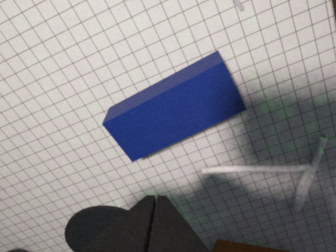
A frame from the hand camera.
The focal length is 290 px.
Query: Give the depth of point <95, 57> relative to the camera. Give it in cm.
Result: 20.6 cm
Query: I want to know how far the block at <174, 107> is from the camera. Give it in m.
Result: 0.196 m
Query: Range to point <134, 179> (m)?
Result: 0.264 m
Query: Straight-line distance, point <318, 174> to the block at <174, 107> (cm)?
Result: 15.3 cm
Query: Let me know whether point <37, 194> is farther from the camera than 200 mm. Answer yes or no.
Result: yes
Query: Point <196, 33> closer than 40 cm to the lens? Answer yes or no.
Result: yes
